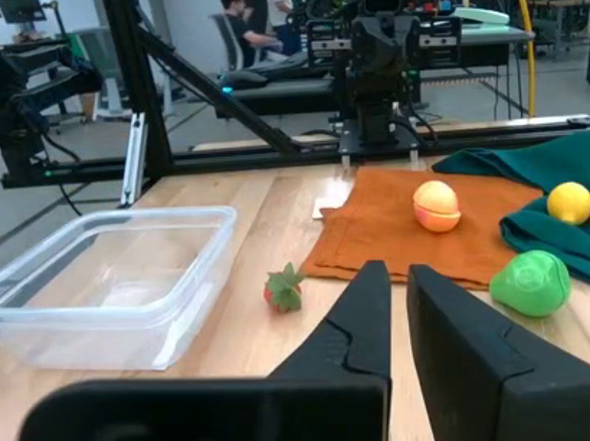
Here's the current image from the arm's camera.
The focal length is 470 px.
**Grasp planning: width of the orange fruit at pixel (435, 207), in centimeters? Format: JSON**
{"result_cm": 4.7}

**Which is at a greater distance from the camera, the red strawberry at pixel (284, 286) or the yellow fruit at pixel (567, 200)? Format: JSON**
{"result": "yellow fruit"}

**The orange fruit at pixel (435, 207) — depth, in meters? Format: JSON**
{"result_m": 0.497}

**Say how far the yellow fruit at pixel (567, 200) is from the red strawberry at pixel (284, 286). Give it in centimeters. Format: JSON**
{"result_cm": 30.3}

